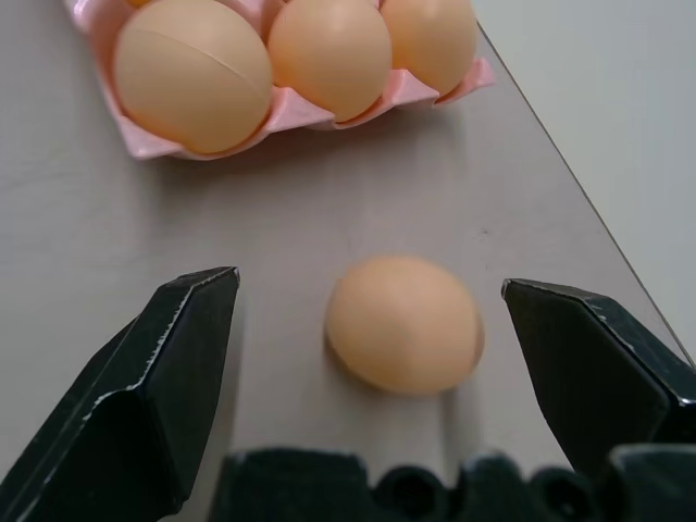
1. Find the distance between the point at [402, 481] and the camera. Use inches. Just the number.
2
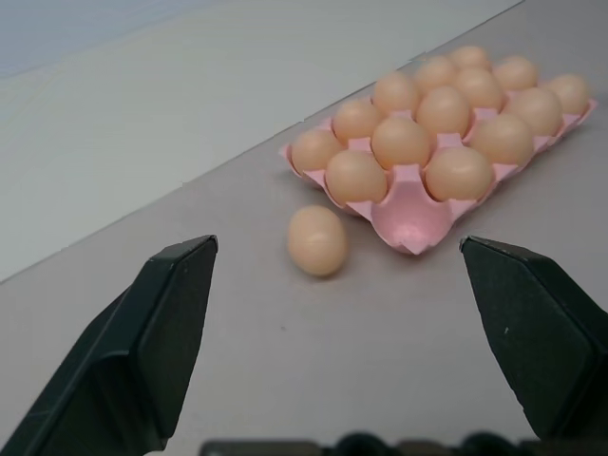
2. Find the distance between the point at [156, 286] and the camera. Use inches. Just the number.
3
